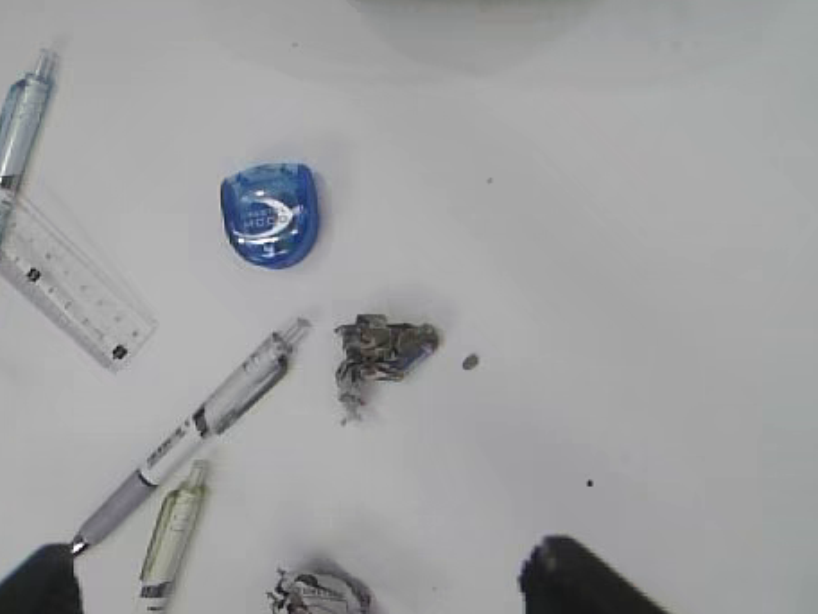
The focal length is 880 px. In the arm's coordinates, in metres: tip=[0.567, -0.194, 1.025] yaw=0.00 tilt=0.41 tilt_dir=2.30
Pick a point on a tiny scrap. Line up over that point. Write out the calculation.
Tiny scrap: at (381, 350)
Going straight down, the gripper lands at: (454, 372)
Error right in the image: about -0.026 m
Error up in the image: about 0.010 m
Image right, in the arm's axes = (cos(yaw), sin(yaw)) = (cos(0.00), sin(0.00)) = (1.000, 0.000)
Image up, in the arm's axes = (-sin(yaw), cos(yaw)) = (0.000, 1.000)
Move = error right * image right + error up * image up = -0.026 * (1.000, 0.000) + 0.010 * (0.000, 1.000) = (-0.026, 0.010) m
Goal = tip + move = (0.567, -0.194) + (-0.026, 0.010) = (0.541, -0.184) m
Length of the move = sqrt((-0.026)^2 + 0.010^2) = 0.028 m
Lined up before moving (within 0.02 m)? 0.028 >= 0.02, so no
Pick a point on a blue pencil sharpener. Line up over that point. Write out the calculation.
Blue pencil sharpener: at (269, 200)
Going straight down, the gripper lands at: (454, 372)
Error right in the image: about -0.071 m
Error up in the image: about 0.067 m
Image right, in the arm's axes = (cos(yaw), sin(yaw)) = (cos(0.00), sin(0.00)) = (1.000, 0.000)
Image up, in the arm's axes = (-sin(yaw), cos(yaw)) = (0.000, 1.000)
Move = error right * image right + error up * image up = -0.071 * (1.000, 0.000) + 0.067 * (0.000, 1.000) = (-0.071, 0.067) m
Goal = tip + move = (0.567, -0.194) + (-0.071, 0.067) = (0.496, -0.127) m
Length of the move = sqrt((-0.071)^2 + 0.067^2) = 0.098 m
Lined up before moving (within 0.02 m)? 0.098 >= 0.02, so no
